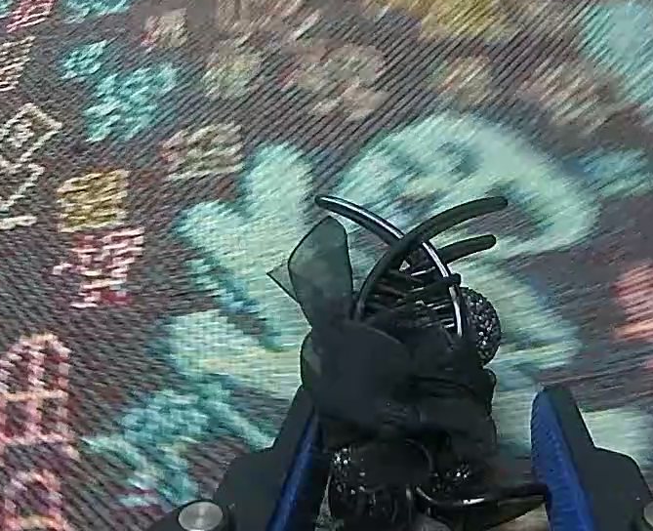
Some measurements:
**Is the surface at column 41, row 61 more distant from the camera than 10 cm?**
yes

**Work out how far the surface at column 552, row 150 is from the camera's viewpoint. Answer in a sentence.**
The surface at column 552, row 150 sits 17.6 cm from the camera.

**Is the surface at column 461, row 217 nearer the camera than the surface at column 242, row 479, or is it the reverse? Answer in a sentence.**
Of the surface at column 242, row 479 and the surface at column 461, row 217, the one nearer the lens is the surface at column 242, row 479.

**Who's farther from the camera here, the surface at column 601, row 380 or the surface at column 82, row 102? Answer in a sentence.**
Out of the surface at column 601, row 380 and the surface at column 82, row 102, the one further from the camera is the surface at column 82, row 102.

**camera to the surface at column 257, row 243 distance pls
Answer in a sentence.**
Seen from the camera, the surface at column 257, row 243 lies at a depth of 16.3 cm.

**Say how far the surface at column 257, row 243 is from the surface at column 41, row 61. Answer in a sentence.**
The direct distance between the surface at column 257, row 243 and the surface at column 41, row 61 works out to 13.3 cm.

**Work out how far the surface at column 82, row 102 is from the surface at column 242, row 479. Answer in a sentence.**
Measured point to point, the surface at column 82, row 102 and the surface at column 242, row 479 are 15.9 cm apart.

